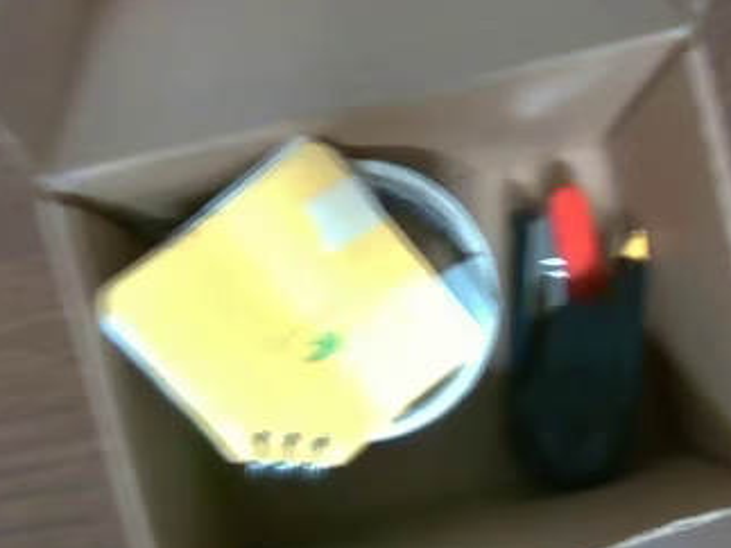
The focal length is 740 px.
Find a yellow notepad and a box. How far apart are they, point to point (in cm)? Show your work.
Yellow notepad: at (293, 322), depth ≈ 20.6 cm
Box: at (494, 73), depth ≈ 21.4 cm
Difference across the image ≈ 9.3 cm
Depth difference = 21.4 - 20.6 = 0.8 cm
Total distance = √(difference across the image² + depth difference²) = √(9.3² + 0.8²) = 9.3 cm
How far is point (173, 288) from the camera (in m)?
0.20
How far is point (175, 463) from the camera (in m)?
0.24
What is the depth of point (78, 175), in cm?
21.2
